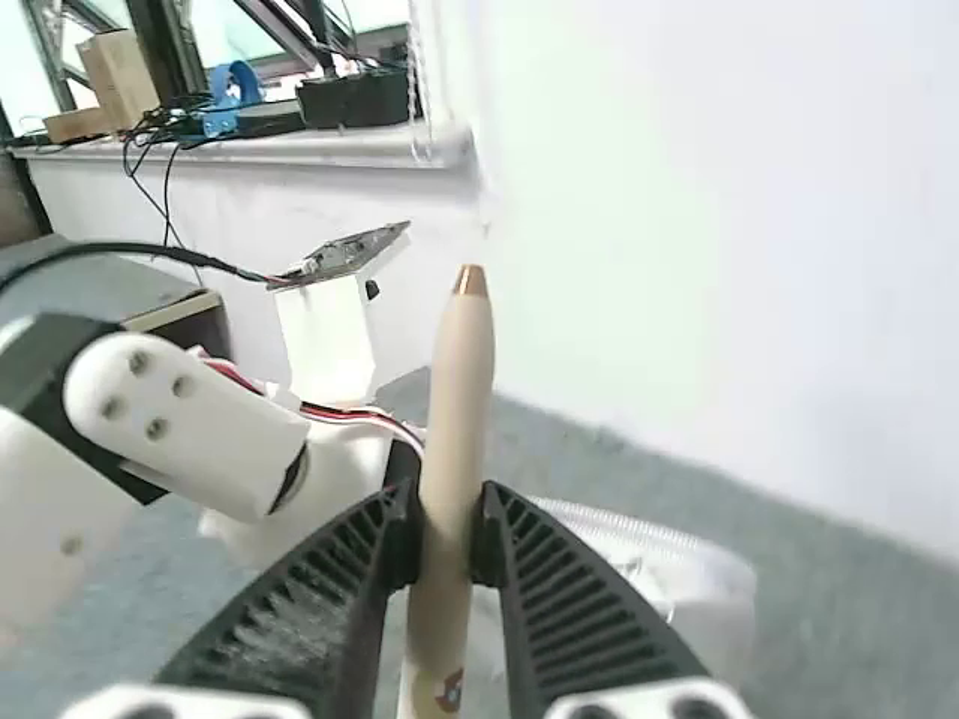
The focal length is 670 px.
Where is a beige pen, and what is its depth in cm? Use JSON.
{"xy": [460, 381], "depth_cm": 11.9}
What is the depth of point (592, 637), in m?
0.087
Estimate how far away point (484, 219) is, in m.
0.619
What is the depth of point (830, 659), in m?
0.379
